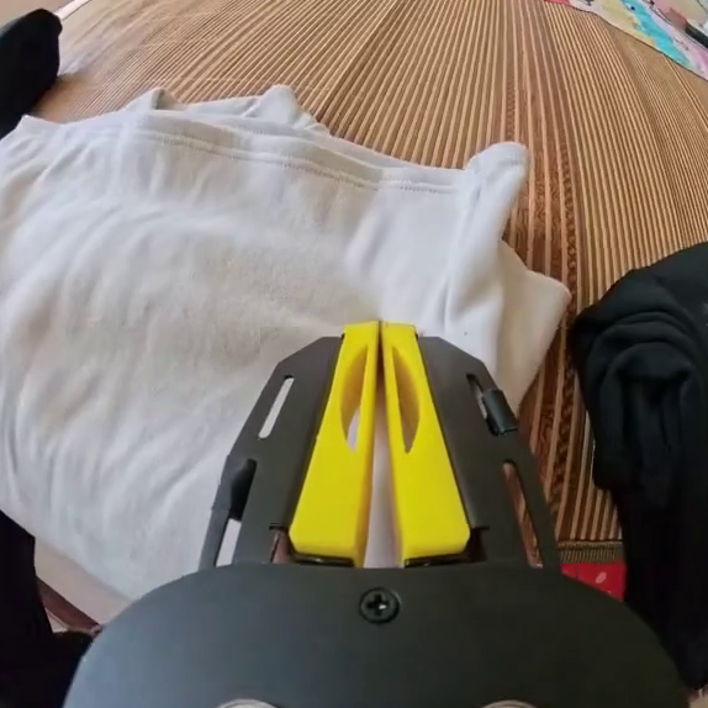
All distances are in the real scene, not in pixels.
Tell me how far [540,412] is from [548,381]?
0.021 m

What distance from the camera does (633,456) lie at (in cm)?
16.0

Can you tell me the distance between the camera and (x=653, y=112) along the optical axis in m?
0.292

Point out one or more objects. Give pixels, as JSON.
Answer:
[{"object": "white thermal wear", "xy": [194, 278]}]

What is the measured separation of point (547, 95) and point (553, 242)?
0.754ft

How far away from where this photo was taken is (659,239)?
0.233 m

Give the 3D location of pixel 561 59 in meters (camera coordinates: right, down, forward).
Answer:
(0.289, -0.420, 0.319)

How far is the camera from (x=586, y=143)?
26.6cm

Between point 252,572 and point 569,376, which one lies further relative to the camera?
point 569,376

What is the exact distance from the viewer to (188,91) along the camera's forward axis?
0.975 feet

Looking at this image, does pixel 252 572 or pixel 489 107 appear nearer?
pixel 252 572

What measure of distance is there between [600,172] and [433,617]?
0.382m

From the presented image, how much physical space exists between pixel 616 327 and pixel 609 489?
0.109 m

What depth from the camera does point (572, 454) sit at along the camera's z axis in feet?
0.627

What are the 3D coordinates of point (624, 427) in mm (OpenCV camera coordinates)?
(161, 46, 164)

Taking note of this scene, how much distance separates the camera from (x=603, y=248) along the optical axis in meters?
0.231

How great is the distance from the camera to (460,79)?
0.946 feet
